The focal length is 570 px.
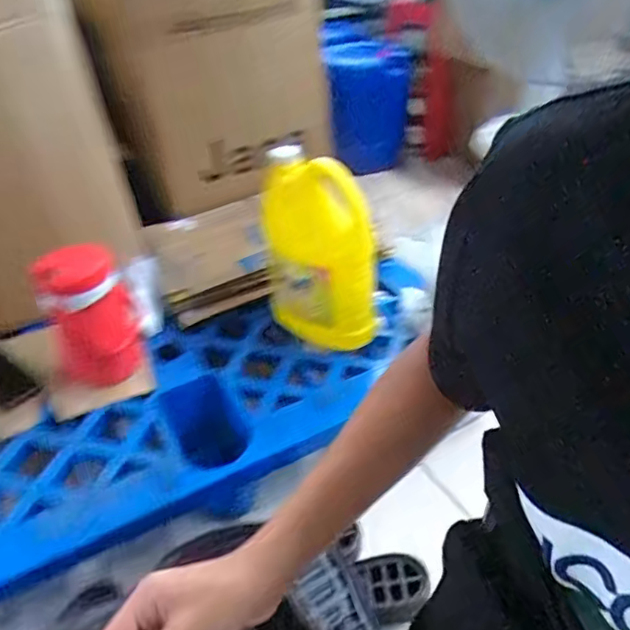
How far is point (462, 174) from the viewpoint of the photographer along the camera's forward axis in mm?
1833

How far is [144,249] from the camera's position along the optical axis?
109.3 centimetres

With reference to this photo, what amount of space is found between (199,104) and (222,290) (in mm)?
423

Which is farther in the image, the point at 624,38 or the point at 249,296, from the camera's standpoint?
the point at 624,38

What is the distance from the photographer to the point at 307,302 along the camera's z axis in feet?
2.978

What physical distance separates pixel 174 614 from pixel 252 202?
86.6cm

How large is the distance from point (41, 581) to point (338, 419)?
1.402ft

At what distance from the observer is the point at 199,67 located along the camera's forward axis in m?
1.036

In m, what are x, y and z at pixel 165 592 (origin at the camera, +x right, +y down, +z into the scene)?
(-0.105, 0.195, 0.399)

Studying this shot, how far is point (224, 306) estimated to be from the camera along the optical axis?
40.13 inches

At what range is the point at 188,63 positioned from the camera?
39.60 inches

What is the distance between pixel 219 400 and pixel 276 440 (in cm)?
13.3

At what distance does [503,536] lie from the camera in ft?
1.243

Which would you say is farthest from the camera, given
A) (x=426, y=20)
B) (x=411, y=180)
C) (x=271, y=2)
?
(x=411, y=180)

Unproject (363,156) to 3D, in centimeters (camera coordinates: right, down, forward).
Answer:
(14.0, -45.3, 162.7)

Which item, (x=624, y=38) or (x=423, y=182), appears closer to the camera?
(x=624, y=38)

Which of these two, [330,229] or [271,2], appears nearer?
[330,229]

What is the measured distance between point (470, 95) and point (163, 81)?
1.069 meters

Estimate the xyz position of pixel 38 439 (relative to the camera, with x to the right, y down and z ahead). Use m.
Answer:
(-0.404, 0.183, 0.834)

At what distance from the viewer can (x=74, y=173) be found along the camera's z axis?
1.318m

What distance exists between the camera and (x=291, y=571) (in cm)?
42.5

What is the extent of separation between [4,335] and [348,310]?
65.6cm

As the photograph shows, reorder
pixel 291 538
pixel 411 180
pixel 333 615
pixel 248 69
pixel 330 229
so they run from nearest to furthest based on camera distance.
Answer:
pixel 291 538
pixel 333 615
pixel 330 229
pixel 248 69
pixel 411 180
